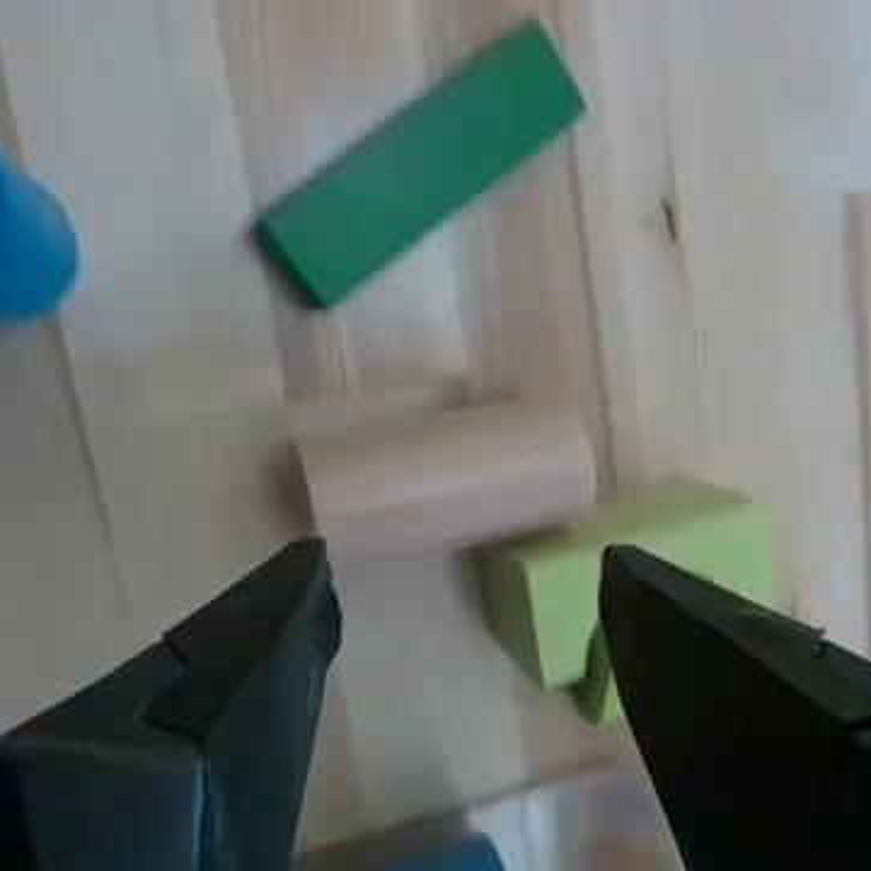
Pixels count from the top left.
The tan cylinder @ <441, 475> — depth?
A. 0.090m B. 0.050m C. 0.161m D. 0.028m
C
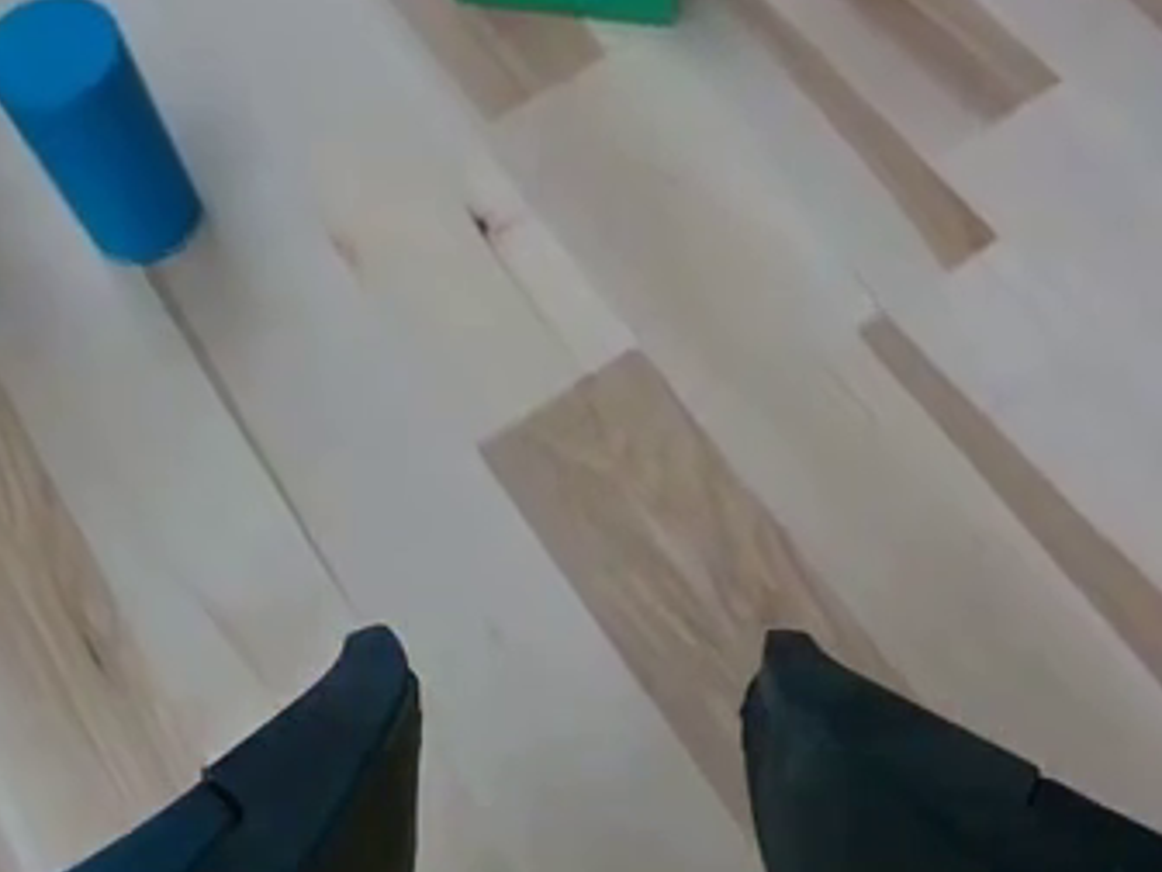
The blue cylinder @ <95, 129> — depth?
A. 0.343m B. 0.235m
B
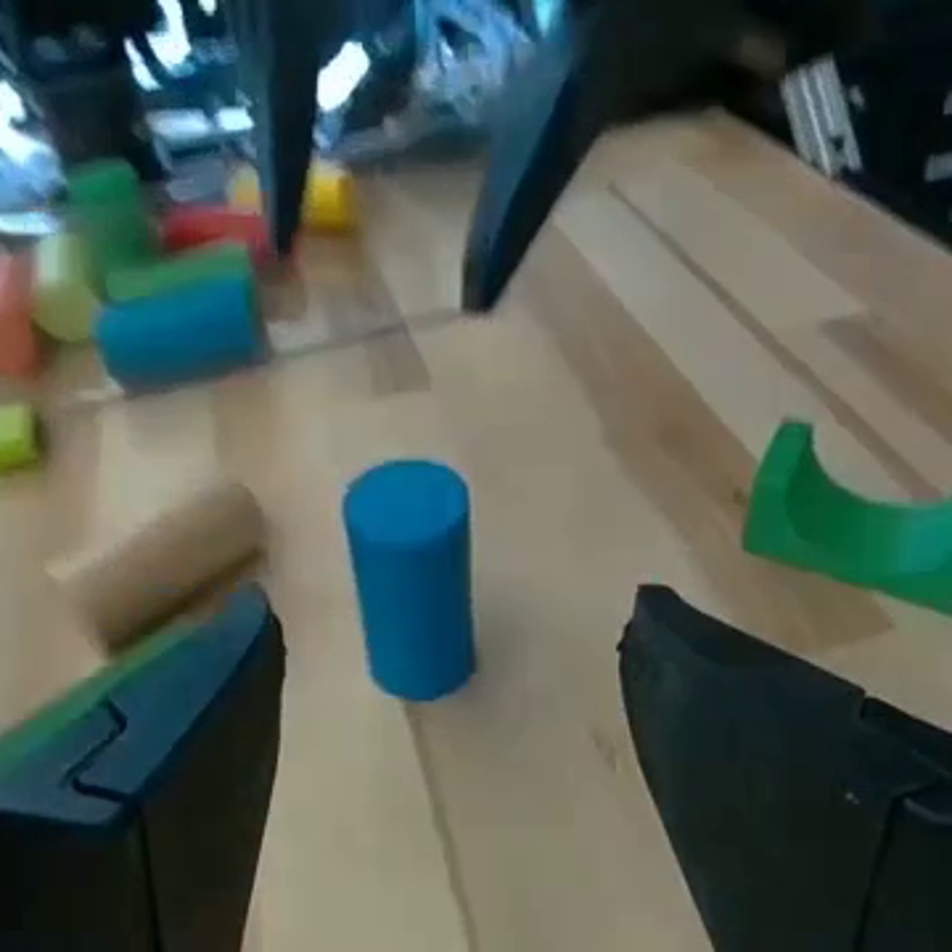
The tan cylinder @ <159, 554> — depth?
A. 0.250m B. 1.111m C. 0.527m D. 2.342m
A
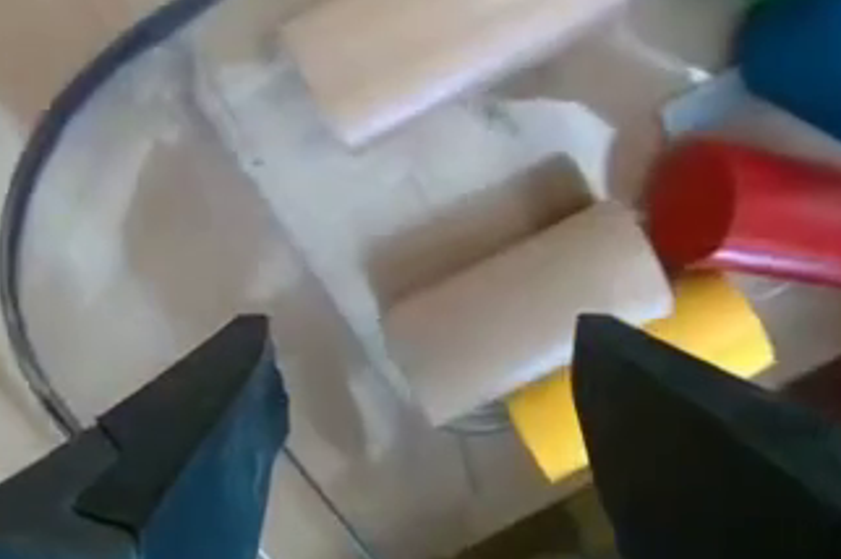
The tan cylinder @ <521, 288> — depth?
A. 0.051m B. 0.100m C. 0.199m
C
